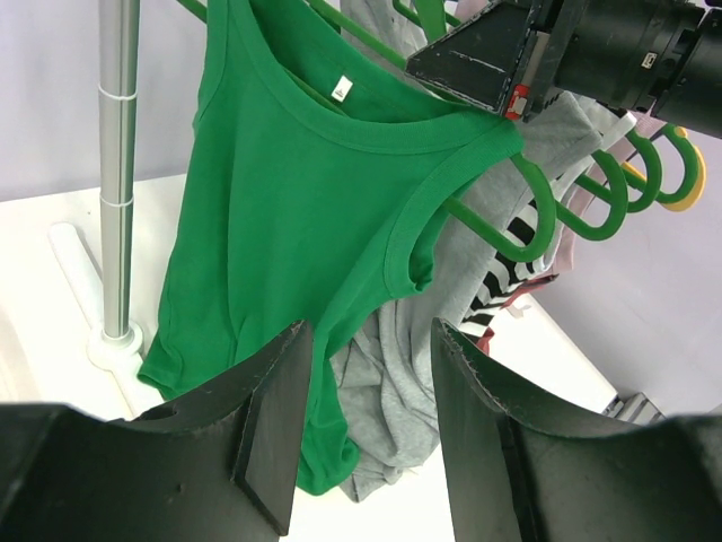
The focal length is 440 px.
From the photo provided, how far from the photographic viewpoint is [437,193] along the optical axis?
31.3cm

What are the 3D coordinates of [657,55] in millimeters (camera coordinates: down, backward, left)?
(-111, -224, -149)

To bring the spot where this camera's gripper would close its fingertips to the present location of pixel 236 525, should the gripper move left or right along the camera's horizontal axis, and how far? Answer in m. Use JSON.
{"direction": "left", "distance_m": 0.023}

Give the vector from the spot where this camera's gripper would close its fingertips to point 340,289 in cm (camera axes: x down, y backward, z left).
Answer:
(-0.4, -23.3, 2.4)

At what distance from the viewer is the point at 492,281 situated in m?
0.542

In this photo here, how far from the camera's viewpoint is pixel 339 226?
37.0 cm

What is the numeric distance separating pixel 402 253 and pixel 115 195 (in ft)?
0.728

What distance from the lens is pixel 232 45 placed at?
0.368 metres

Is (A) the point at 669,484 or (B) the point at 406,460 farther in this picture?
(B) the point at 406,460

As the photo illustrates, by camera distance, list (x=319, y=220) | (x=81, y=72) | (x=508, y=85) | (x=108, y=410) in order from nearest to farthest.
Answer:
(x=508, y=85)
(x=319, y=220)
(x=108, y=410)
(x=81, y=72)

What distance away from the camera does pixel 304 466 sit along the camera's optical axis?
1.651 feet

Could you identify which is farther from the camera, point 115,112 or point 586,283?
point 586,283

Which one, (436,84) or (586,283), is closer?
(436,84)

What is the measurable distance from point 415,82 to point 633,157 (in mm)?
309

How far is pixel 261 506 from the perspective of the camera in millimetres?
84

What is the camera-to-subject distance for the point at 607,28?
0.747 feet

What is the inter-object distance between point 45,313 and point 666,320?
3.051 ft

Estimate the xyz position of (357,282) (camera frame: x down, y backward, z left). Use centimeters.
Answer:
(0.9, -36.0, 0.8)

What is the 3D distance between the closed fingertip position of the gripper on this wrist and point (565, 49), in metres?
0.195

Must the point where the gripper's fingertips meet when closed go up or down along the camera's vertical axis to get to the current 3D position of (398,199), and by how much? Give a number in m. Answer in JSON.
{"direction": "up", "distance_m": 0.073}

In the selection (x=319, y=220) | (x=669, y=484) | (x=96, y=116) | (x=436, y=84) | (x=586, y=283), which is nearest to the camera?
(x=669, y=484)

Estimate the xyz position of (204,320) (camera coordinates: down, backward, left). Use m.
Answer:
(0.058, -0.523, 0.193)

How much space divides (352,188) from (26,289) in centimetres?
44.4

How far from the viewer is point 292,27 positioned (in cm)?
34.4

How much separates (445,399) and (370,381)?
463 millimetres

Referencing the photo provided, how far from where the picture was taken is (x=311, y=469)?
19.58 inches

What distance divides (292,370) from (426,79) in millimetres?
253
